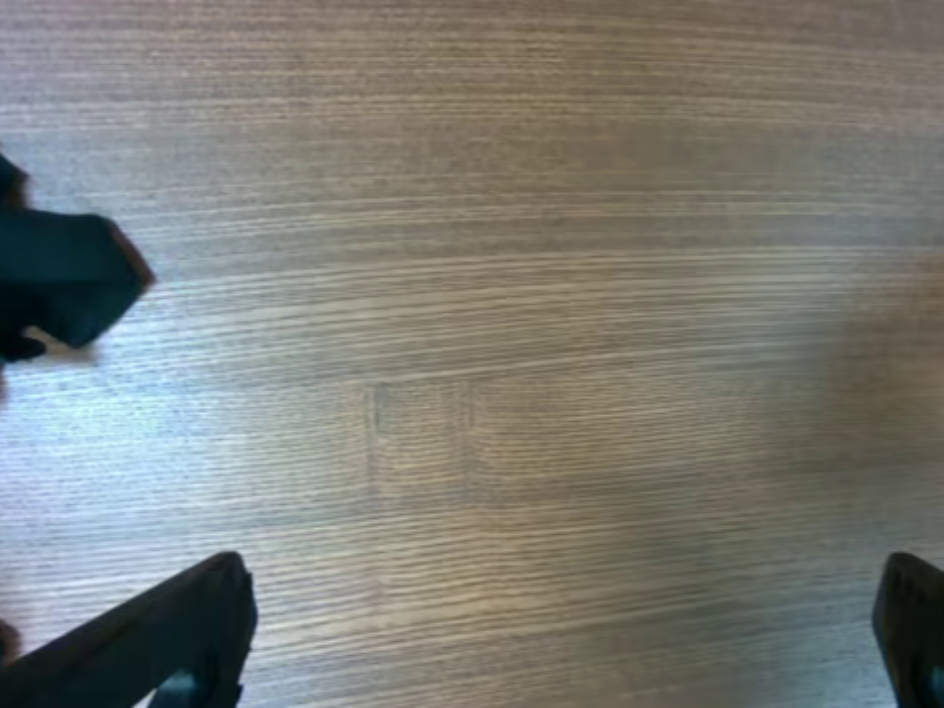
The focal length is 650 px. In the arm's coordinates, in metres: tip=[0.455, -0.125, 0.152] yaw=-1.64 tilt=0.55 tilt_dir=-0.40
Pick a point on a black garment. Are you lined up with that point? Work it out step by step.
Black garment: pixel (34, 268)
Where the gripper would land: (488, 466)
Gap right in the image: about -0.151 m
Gap up in the image: about 0.069 m
Image right, in the arm's axes = (cos(yaw), sin(yaw)) = (cos(-1.64), sin(-1.64)) = (-0.069, -0.998)
Image up, in the arm's axes = (-sin(yaw), cos(yaw)) = (0.998, -0.069)
Move = gap right * image right + gap up * image up = -0.151 * (-0.069, -0.998) + 0.069 * (0.998, -0.069) = (0.079, 0.146) m
New position = tip + move = (0.455, -0.125) + (0.079, 0.146) = (0.534, 0.021) m
Distance to move = sqrt(0.079^2 + 0.146^2) = 0.166 m
Lined up (within 0.02 m)? 0.166 >= 0.02, so no
